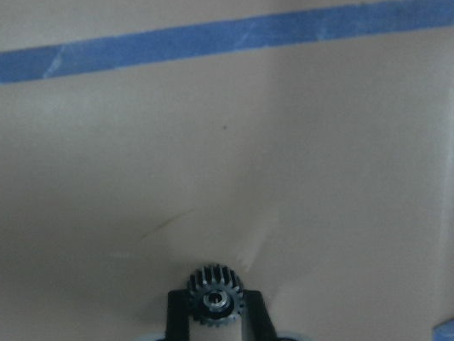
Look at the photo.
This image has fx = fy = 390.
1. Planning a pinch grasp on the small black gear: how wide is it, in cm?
around 2.1cm
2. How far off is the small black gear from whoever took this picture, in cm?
around 14.8cm
